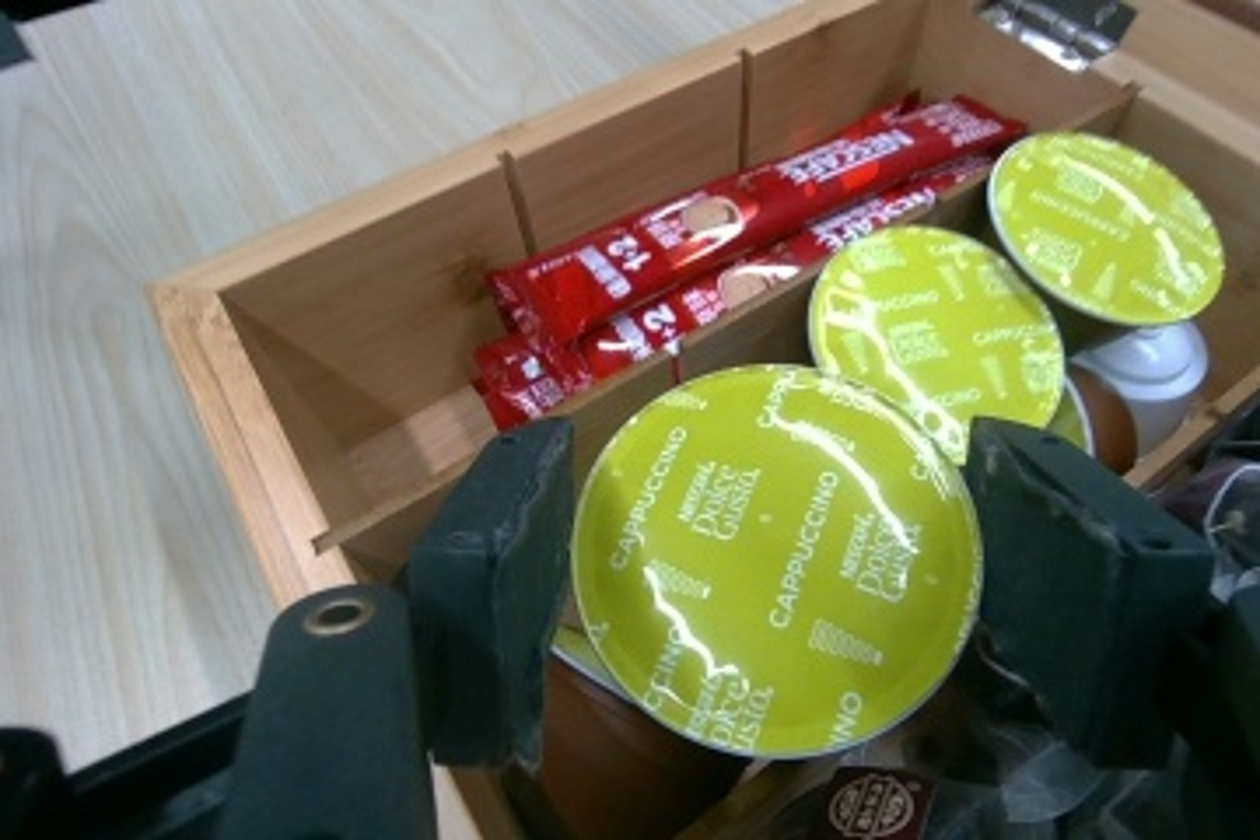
Question: For a two-finger grasp, how wide is the lid at pixel 778,547?
[A] 6.5 centimetres
[B] 4.6 centimetres
[C] 2.3 centimetres
[D] 3.2 centimetres
Answer: [B]

Question: From where this photo was taken, how far away is the lid at pixel 778,547?
[A] 8.7 centimetres
[B] 16.2 centimetres
Answer: [A]

